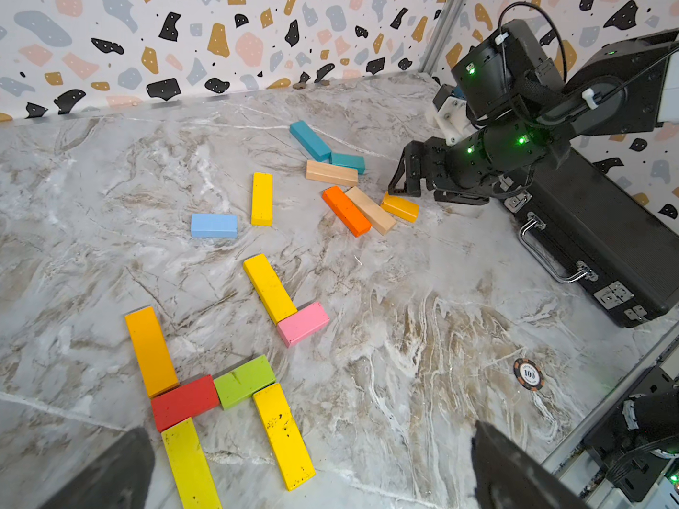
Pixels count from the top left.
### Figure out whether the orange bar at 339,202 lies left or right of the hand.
Right.

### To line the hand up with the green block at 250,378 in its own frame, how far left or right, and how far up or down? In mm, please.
64mm to the left and 174mm down.

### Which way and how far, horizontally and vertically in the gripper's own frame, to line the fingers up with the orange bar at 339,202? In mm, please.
46mm to the right and 65mm down.

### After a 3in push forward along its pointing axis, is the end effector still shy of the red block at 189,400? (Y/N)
Y.

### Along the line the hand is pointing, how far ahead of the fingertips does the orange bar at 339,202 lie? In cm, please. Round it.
About 42cm.

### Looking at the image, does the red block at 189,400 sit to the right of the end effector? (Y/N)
N.

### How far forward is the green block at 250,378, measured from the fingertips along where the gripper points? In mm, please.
About 192mm.

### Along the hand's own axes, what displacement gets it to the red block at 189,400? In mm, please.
120mm to the left, 175mm down and 166mm forward.

